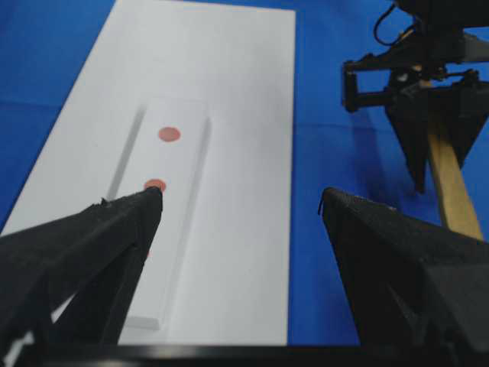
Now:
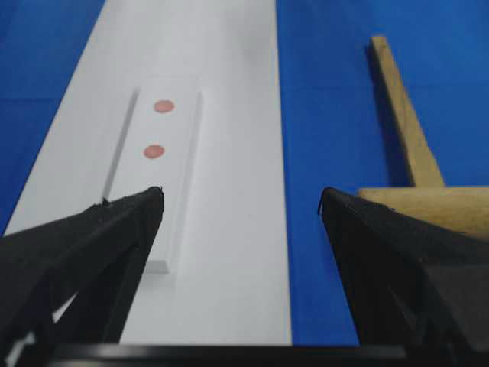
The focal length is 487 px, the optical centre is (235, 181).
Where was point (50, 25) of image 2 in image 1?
[56, 20]
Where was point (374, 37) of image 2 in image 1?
hidden
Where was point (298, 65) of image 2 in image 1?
[313, 96]
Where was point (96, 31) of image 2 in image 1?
[104, 33]
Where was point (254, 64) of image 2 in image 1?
[267, 90]
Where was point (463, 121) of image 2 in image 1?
[479, 180]
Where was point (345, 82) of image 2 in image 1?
[361, 121]
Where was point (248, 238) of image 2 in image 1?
[246, 294]
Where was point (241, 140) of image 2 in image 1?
[247, 178]
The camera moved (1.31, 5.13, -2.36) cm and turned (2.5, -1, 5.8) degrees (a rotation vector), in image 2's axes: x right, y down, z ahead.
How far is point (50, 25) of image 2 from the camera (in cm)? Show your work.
In image 1: (56, 20)
Lens distortion: small
With the camera's turn undone = (56, 20) rotated by (-2.5, 1, -5.8) degrees = (54, 62)
Shift in y = 62 − 25 = 37 px
Pixels from centre = 62 − 181 = -119 px
Depth = (focal length × move down − pixels from centre × move ahead) / shift = (487 × 5.13 − (-119) × (-2.36)) / 37 = (2498.31 − 280.84) / 37 = 2217.47 / 37 = 59.9 cm
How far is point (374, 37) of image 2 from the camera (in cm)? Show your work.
In image 1: hidden, so can't triangulate
Depth ≈ 53.7 cm
